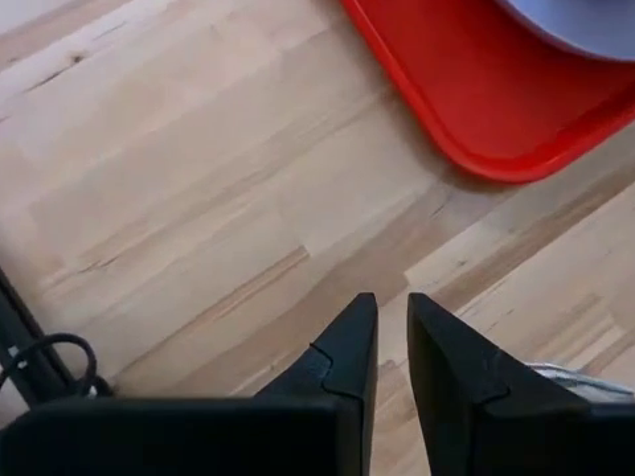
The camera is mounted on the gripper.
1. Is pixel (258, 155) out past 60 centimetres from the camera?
no
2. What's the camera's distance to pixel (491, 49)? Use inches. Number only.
12.2
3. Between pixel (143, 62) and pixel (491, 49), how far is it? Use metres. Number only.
0.251
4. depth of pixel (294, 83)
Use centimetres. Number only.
30.9
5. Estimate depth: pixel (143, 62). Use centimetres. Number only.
31.0
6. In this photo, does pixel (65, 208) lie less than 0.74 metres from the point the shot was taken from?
yes
